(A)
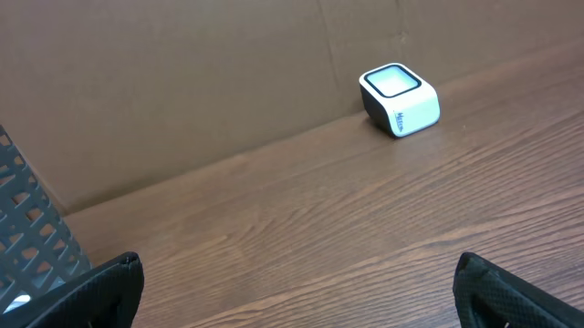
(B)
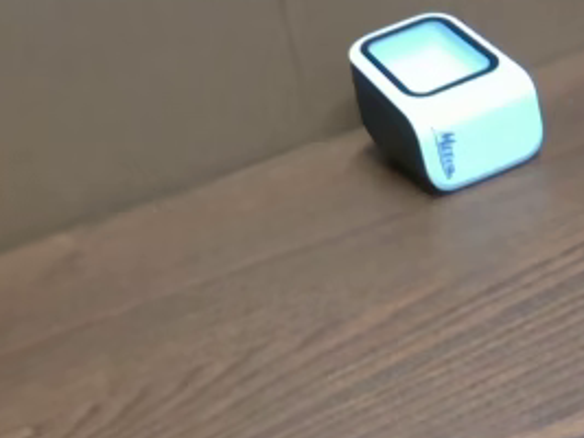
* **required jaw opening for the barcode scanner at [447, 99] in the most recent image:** 11.8 cm.
